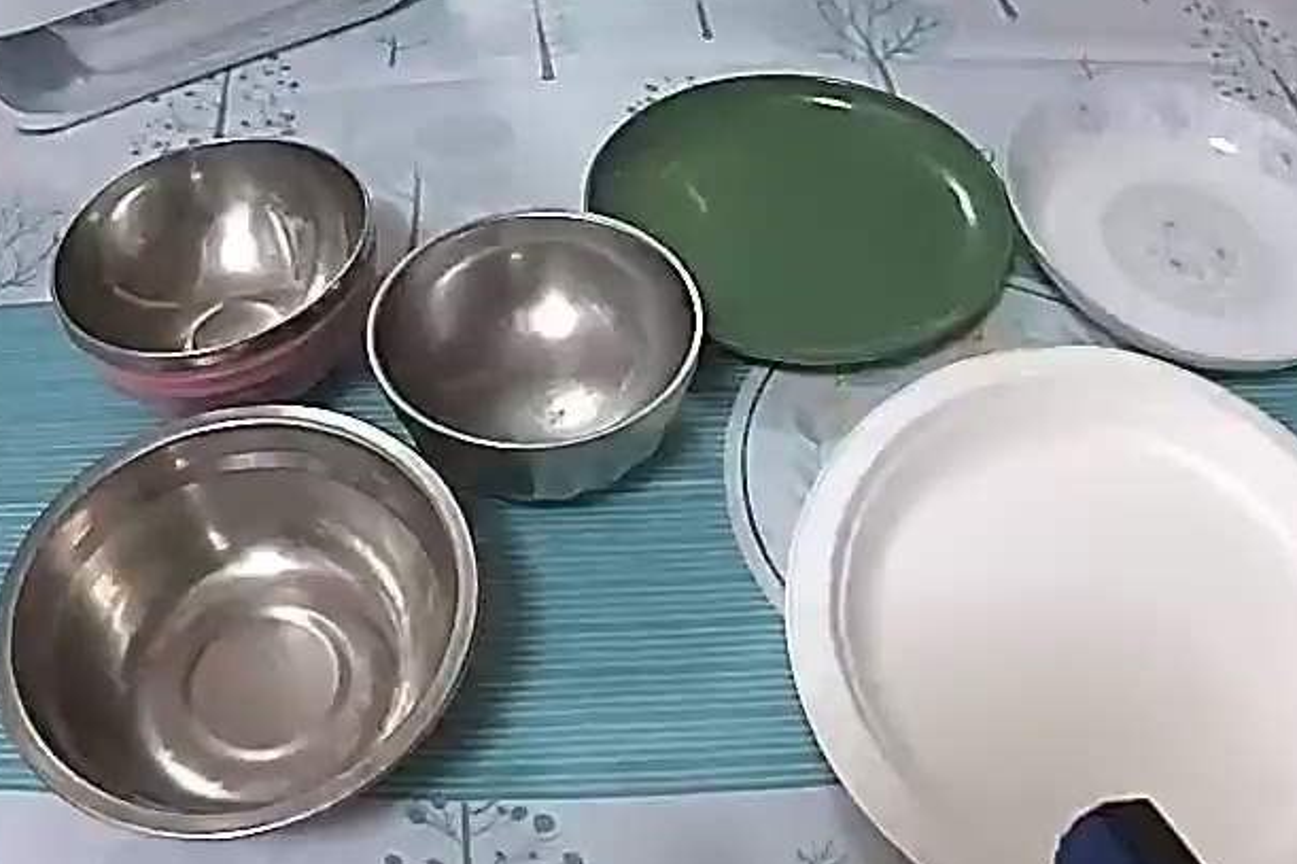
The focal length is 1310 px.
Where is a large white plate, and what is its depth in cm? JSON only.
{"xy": [1109, 623], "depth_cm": 39.9}
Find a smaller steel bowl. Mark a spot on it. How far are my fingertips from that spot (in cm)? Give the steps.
Where the fingertips would meet: at (501, 787), depth ≈ 13.1 cm
Smaller steel bowl: at (535, 347), depth ≈ 45.7 cm
Forward = object depth − fingertip depth = 45.7 − 13.1 = 32.6 cm
Right of the fingertips ≈ 1.1 cm
Down from the fingertips ≈ -7.0 cm
Total distance = √(forward² + right² + down²) = √(32.6² + 1.1² + (-7.0)²) = 33.4 cm
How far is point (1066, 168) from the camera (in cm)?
53.8
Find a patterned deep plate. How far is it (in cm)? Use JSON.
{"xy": [1204, 251], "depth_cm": 50.1}
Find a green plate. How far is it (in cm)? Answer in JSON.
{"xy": [801, 219], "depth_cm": 52.0}
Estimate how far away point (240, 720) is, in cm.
40.5
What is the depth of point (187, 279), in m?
0.484
